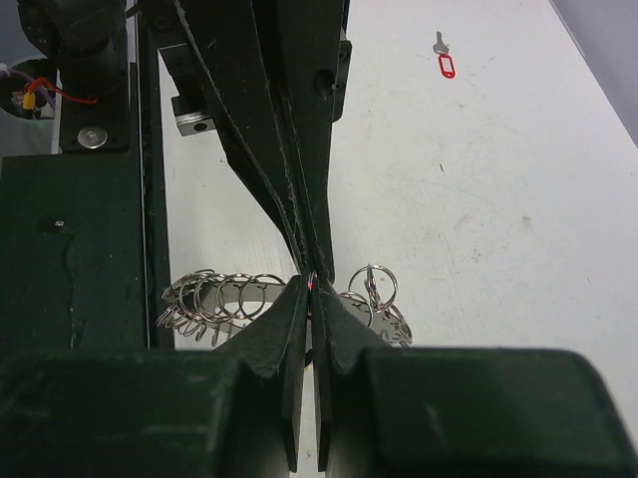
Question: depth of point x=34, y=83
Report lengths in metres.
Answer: Approx. 0.414m

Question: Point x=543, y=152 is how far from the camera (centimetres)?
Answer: Approx. 56.5cm

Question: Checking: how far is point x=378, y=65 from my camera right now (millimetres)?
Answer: Approx. 574mm

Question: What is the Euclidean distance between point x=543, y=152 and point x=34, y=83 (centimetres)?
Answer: Approx. 65.0cm

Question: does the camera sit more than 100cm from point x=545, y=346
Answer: No

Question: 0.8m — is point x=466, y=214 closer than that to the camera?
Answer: Yes

